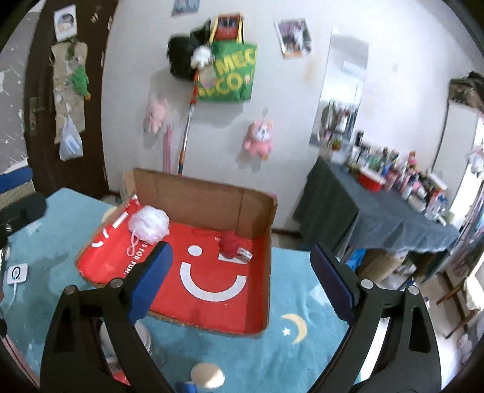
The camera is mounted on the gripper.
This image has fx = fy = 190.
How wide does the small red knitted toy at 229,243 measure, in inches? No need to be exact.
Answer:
Something like 2 inches.
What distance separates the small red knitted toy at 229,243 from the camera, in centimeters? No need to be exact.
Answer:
Depth: 40 centimeters.
